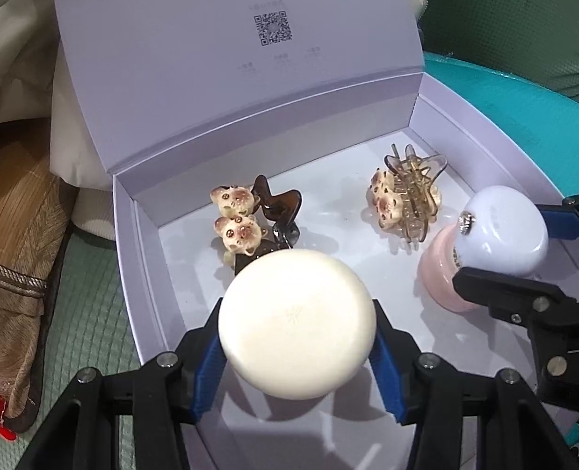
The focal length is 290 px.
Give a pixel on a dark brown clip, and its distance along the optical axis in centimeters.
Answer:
[278, 213], 14.3 centimeters

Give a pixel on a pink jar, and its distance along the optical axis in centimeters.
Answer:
(441, 276), 13.0 centimeters

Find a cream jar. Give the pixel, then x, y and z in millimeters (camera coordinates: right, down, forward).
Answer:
(297, 323), at (2, 28, 87)

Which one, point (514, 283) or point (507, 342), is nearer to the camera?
point (514, 283)

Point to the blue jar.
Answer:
(502, 232)

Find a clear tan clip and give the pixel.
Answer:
[410,204]

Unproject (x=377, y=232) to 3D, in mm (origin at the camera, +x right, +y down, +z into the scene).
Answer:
(52, -1, 165)

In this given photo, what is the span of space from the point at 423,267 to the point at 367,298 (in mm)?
71

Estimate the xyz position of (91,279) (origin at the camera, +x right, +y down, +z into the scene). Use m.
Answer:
(-0.137, 0.031, 0.163)

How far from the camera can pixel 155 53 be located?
0.363 ft

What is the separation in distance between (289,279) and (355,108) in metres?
0.13

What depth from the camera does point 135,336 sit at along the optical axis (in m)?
0.09

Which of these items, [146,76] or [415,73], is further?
[415,73]

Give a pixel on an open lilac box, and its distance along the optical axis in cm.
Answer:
(135,265), 11.7 cm

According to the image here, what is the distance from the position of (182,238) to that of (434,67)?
344 millimetres

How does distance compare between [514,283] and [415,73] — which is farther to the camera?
[415,73]

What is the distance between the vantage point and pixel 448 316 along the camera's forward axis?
0.449 feet

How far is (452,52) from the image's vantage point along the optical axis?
1.038 feet

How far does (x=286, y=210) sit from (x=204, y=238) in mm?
59

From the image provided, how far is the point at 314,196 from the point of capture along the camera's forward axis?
18.1 cm

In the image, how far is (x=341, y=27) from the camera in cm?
13.6

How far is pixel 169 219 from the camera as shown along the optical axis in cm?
17.4

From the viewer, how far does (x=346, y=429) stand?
0.371 ft
